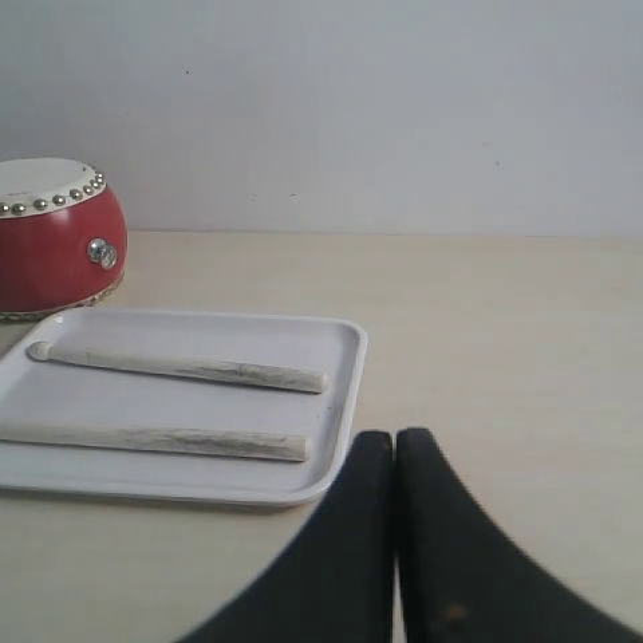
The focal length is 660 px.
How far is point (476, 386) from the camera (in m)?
0.468
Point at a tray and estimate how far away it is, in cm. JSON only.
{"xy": [20, 389], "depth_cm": 45.9}
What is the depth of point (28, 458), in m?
0.400
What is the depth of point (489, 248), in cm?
67.4
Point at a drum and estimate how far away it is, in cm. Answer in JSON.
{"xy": [42, 228], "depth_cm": 50.3}
